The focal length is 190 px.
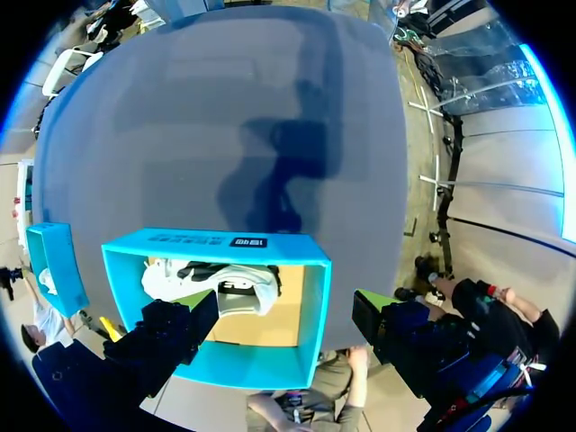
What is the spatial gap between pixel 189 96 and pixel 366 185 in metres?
0.427

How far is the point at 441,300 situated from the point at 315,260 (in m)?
2.035

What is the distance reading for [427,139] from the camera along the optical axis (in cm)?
115.8

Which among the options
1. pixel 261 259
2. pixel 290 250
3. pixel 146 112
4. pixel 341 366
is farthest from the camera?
pixel 341 366

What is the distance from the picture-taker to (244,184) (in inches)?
13.66

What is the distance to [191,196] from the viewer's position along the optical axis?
341 millimetres

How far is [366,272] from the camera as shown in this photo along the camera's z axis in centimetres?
39.7

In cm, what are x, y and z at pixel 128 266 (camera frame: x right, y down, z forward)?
(-31.3, 9.2, 27.1)

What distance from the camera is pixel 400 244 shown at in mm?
394

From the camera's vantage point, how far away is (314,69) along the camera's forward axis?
0.318m

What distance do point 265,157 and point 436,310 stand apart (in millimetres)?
1521

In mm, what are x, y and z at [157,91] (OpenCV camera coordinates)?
(-304, -304, 293)

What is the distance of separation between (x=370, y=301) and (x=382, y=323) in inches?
0.69

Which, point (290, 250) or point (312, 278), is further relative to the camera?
point (312, 278)

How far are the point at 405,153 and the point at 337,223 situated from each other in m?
0.239

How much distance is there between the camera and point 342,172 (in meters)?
0.358

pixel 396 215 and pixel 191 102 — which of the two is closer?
pixel 191 102

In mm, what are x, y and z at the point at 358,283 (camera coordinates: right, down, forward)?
(166, 145, 400)

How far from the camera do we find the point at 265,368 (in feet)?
1.072

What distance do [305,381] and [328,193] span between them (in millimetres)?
393

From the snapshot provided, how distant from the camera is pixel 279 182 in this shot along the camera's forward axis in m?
0.352

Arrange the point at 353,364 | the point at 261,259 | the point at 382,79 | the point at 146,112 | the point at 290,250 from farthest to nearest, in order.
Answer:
the point at 353,364
the point at 382,79
the point at 146,112
the point at 290,250
the point at 261,259
